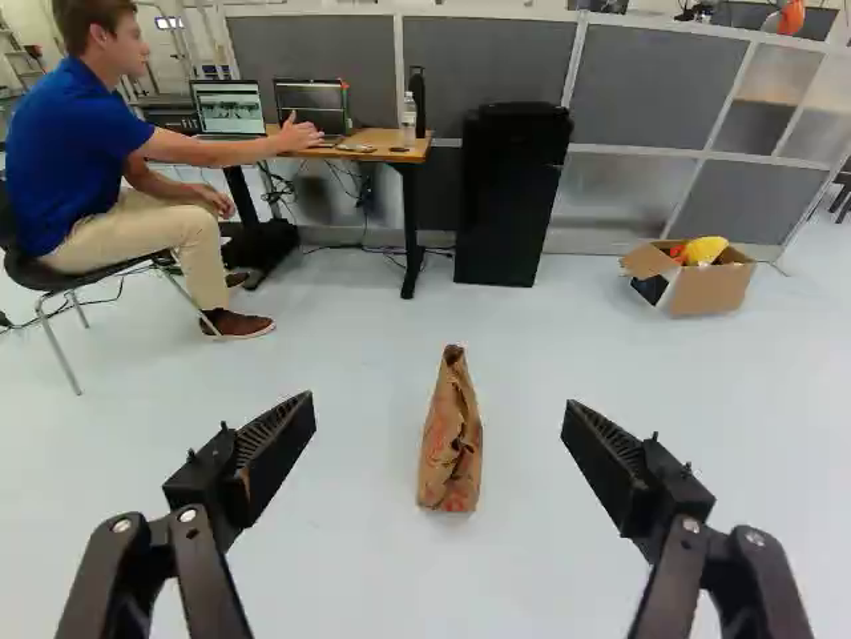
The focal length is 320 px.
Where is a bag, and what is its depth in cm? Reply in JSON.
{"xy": [450, 455], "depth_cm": 76.2}
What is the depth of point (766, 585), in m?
0.085
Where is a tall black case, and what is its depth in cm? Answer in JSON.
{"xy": [515, 140], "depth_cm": 133.9}
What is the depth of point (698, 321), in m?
1.587
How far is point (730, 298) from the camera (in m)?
1.577
